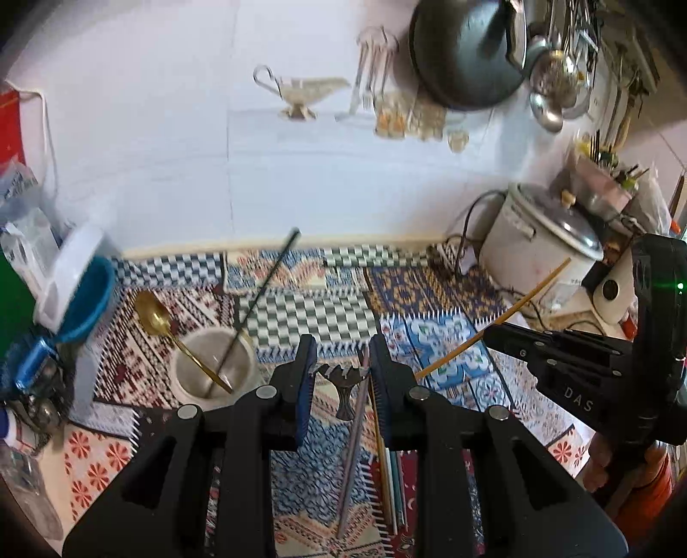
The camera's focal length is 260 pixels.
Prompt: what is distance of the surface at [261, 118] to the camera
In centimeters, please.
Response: 30.0

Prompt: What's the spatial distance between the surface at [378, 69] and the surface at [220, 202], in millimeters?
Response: 311

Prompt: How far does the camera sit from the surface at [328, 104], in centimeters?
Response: 31.1

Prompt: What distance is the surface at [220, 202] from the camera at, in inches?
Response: 14.6

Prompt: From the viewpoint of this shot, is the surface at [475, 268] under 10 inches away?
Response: no

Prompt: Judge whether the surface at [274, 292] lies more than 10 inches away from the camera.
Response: yes

